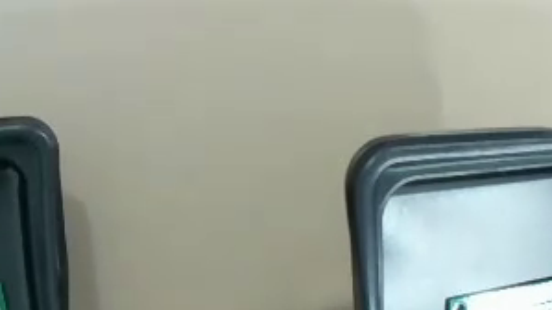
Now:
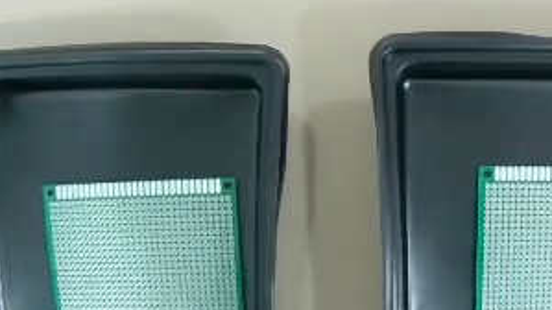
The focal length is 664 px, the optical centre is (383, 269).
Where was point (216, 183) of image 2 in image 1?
out of view
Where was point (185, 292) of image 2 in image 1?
out of view
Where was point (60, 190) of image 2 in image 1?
out of view
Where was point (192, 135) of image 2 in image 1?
out of view
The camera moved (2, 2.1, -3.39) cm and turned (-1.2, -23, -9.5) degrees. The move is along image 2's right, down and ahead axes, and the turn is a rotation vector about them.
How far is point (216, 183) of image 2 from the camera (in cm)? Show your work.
Same point in image 1: out of view, so can't triangulate
Depth ≈ 24.2 cm
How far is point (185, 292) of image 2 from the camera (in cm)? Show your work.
Same point in image 1: out of view, so can't triangulate
Depth ≈ 25.2 cm
